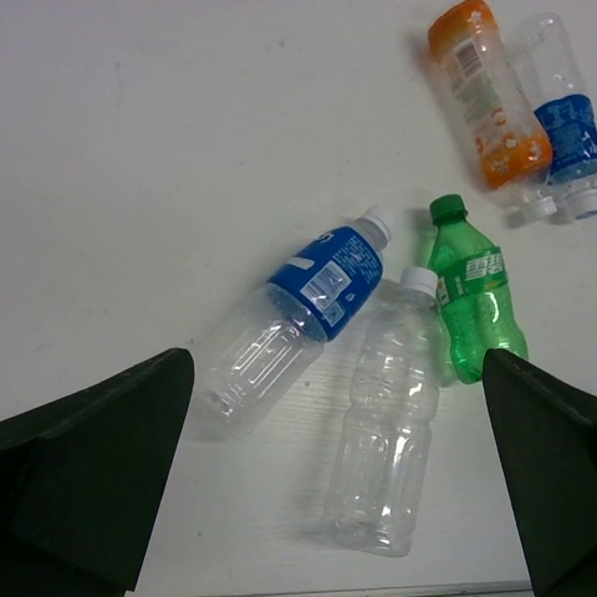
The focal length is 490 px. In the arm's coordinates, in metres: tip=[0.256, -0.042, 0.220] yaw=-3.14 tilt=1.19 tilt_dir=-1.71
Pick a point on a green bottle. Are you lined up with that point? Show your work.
Green bottle: at (476, 292)
Spot straight below the gripper: (248, 409)
Offset right in the image: about 0.166 m
Offset up in the image: about 0.090 m
Image right, in the arm's axes = (cos(yaw), sin(yaw)) = (cos(-3.14), sin(-3.14)) = (-1.000, -0.002)
Image up, in the arm's axes = (-sin(yaw), cos(yaw)) = (0.002, -1.000)
Move = offset right * image right + offset up * image up = 0.166 * (-1.000, -0.002) + 0.090 * (0.002, -1.000) = (-0.166, -0.090) m
Target = tip + move = (0.256, -0.042) + (-0.166, -0.090) = (0.090, -0.132) m
Length of the move = sqrt((-0.166)^2 + (-0.090)^2) = 0.189 m
Lined up (within 0.02 m)? 0.189 >= 0.02, so no
